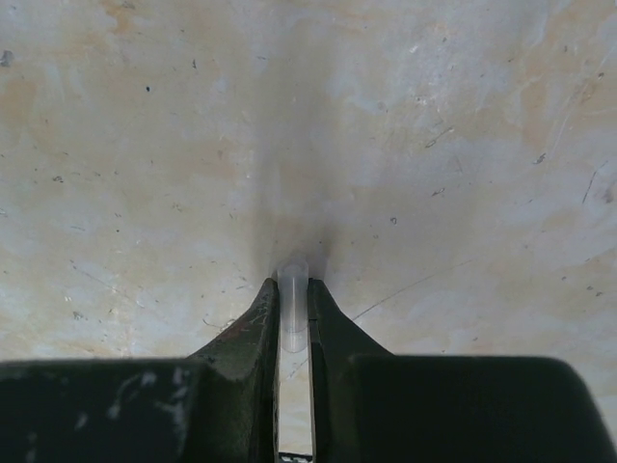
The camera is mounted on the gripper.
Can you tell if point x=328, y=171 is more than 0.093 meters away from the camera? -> Yep
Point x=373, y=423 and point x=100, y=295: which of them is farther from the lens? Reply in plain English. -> For point x=373, y=423 versus point x=100, y=295, the deeper object is point x=100, y=295.
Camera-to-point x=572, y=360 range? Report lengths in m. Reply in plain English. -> In this image, the depth of point x=572, y=360 is roughly 0.169 meters.
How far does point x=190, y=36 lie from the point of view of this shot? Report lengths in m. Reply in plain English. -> Measured from the camera, point x=190, y=36 is 0.106 meters away.
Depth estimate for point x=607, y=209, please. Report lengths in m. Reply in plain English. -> Relative to the camera, point x=607, y=209 sits at a depth of 0.130 meters.
